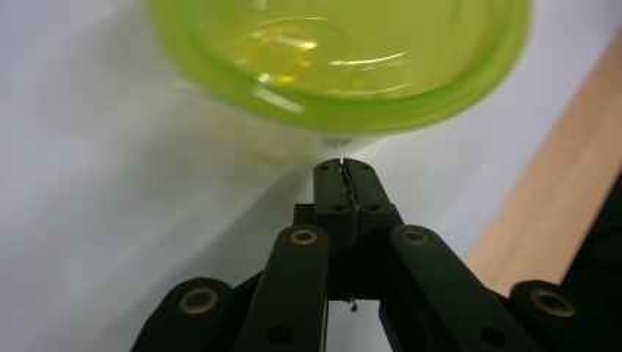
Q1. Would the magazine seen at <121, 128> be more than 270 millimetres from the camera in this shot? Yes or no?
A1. No magazine in this image.

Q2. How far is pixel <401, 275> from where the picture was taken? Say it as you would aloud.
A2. Sixty-five millimetres.

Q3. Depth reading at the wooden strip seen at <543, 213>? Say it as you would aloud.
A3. One hundred sixty-one millimetres.

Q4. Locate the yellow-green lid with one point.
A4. <345, 59>

